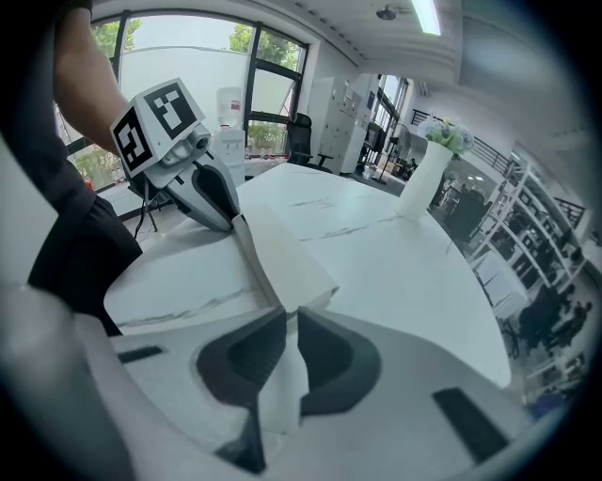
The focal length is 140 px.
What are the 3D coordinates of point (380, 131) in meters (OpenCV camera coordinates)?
(2.402, -2.988, 2.977)

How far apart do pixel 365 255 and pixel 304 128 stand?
85.06 inches

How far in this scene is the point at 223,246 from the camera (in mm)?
183

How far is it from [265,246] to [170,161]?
0.15 m

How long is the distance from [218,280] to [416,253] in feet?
1.18

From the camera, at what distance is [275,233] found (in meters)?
0.19

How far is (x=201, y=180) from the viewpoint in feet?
0.60

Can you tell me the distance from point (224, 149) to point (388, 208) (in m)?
1.70

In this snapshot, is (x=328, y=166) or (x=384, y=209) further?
(x=328, y=166)

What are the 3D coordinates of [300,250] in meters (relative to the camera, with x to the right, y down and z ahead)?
(0.009, 0.014, 0.172)

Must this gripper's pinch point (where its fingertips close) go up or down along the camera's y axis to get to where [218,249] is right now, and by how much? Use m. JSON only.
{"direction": "up", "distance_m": 0.039}

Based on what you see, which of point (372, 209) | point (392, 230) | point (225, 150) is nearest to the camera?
point (392, 230)

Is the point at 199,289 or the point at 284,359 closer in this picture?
the point at 284,359

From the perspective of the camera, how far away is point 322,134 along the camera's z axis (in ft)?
6.26

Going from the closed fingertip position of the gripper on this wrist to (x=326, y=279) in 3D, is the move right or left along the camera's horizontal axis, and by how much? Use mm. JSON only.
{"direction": "right", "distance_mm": 43}

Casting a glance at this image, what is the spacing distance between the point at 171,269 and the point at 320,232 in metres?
0.23

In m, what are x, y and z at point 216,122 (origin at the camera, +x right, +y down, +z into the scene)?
(-0.863, -1.315, 1.207)

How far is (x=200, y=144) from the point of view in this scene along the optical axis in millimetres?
136

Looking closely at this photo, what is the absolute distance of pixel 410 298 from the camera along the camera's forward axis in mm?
161

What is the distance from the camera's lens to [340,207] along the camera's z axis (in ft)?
1.10

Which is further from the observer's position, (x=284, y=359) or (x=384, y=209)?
(x=384, y=209)

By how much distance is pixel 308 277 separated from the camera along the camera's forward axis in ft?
0.48

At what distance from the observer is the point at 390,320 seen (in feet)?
0.44

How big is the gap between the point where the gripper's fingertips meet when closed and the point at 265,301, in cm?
3.9

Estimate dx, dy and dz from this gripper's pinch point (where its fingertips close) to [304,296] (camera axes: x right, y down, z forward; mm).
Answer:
(18, 4, 27)

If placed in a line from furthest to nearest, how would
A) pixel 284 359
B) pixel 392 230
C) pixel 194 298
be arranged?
pixel 392 230 > pixel 194 298 > pixel 284 359

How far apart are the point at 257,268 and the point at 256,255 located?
0.02m
